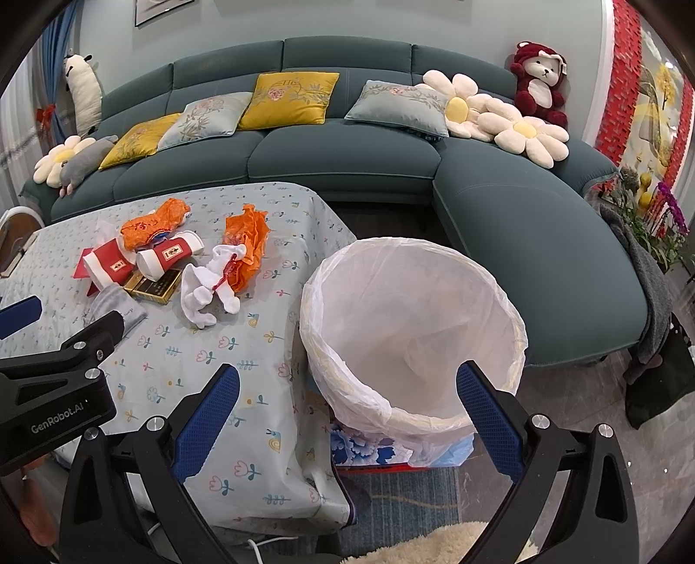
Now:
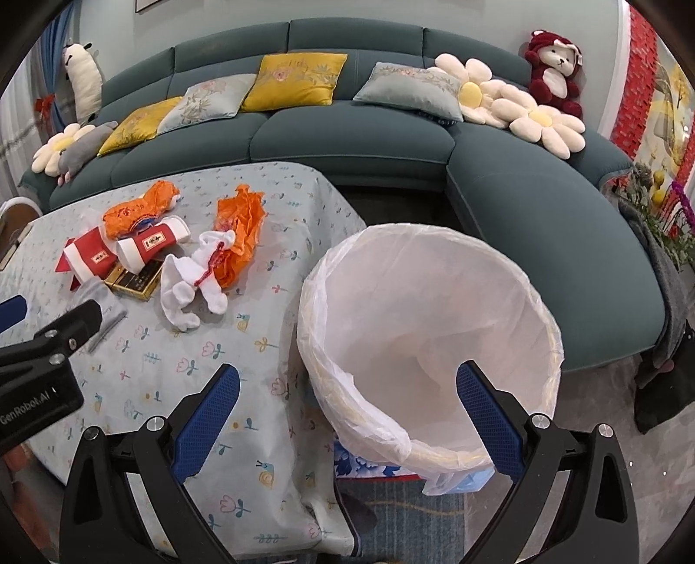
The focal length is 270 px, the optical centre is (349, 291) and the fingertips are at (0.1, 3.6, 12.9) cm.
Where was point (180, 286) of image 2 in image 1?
[200, 290]
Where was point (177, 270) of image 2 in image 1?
[196, 277]
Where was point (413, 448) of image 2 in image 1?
[393, 413]
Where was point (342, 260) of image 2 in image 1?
[335, 268]
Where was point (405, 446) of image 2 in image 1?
[386, 410]
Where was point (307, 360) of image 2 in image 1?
[307, 345]
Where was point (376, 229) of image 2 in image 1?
[362, 242]
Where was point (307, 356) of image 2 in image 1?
[307, 342]
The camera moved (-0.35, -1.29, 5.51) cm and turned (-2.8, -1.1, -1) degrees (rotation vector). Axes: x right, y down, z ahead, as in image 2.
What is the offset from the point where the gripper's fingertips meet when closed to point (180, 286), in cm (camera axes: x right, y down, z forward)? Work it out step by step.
In image 1: (200, 290)
Lens distortion: too large to triangulate
Estimated depth ~ 21.5 cm
Right of the camera ~ -15.7 cm
Down from the camera ~ -0.5 cm
Offset = (right, down, depth) - fingertips = (-15.7, -0.5, 21.5) - (0.1, 3.6, 12.9) = (-15.8, -4.1, 8.6) cm
Would closing now pinch that exact spot? no
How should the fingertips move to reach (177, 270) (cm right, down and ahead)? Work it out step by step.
In image 1: (196, 277)
Lens distortion: too large to triangulate
Estimated depth ~ 22.5 cm
Right of the camera ~ -16.8 cm
Down from the camera ~ -2.1 cm
Offset = (right, down, depth) - fingertips = (-16.8, -2.1, 22.5) - (0.1, 3.6, 12.9) = (-16.9, -5.7, 9.6) cm
Would closing now pinch that exact spot? no
